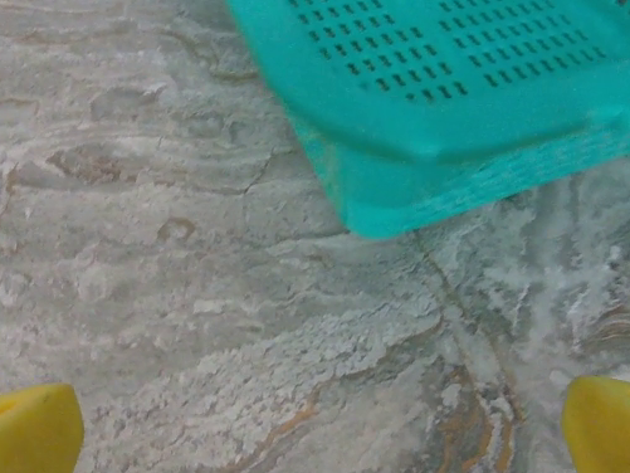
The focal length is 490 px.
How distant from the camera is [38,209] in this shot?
19.8cm

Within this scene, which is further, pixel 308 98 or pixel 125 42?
pixel 125 42

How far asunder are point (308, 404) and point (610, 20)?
0.265m

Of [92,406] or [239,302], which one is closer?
[92,406]

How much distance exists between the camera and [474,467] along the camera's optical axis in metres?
0.159

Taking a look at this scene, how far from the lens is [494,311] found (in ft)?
0.611

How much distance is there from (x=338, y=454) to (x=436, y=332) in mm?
55

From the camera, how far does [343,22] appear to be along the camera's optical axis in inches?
10.36

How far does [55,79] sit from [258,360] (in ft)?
0.564

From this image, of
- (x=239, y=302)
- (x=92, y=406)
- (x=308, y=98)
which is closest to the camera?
(x=308, y=98)

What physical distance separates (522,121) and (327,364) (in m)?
0.110

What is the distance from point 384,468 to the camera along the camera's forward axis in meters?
0.157

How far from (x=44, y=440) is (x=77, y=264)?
0.114 metres

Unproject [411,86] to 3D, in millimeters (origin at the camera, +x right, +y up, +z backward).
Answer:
(48, 75, -241)

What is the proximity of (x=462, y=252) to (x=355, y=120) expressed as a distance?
12.6 cm

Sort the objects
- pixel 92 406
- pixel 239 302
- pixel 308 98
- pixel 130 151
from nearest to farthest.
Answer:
pixel 308 98 → pixel 92 406 → pixel 239 302 → pixel 130 151

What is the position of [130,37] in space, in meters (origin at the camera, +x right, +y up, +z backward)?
(-0.097, 0.105, -0.253)

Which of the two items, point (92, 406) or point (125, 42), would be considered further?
point (125, 42)

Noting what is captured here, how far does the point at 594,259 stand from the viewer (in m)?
0.200

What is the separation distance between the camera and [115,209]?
200 mm

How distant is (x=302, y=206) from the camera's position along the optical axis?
20.6 cm

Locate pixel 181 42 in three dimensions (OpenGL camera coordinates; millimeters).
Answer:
(-70, 102, -254)

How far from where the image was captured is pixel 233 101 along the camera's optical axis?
0.234 meters
